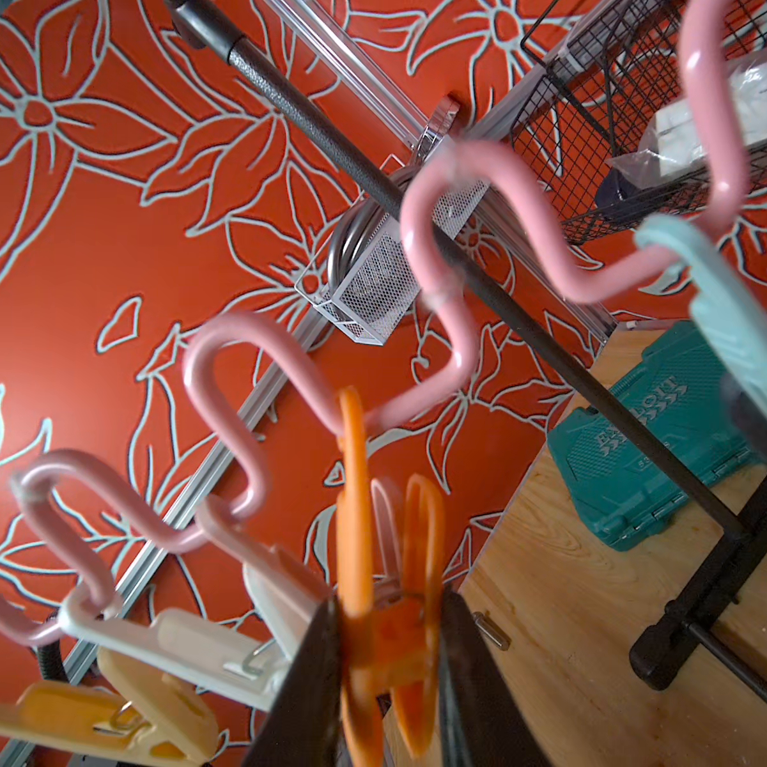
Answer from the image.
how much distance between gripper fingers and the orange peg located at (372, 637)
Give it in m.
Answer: 0.015 m
